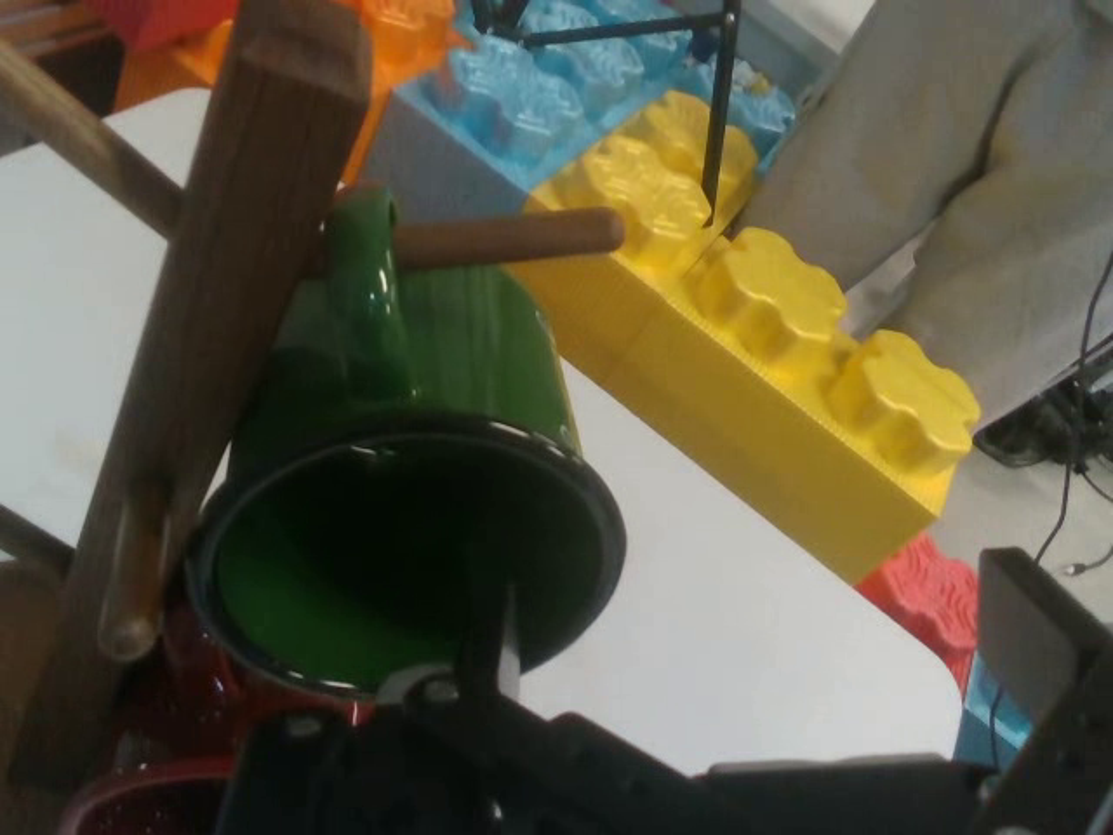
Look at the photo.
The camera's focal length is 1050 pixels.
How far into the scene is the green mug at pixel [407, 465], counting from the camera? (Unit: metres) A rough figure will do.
Around 0.28 m.
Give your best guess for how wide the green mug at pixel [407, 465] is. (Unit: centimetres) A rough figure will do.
It's about 8 cm across.
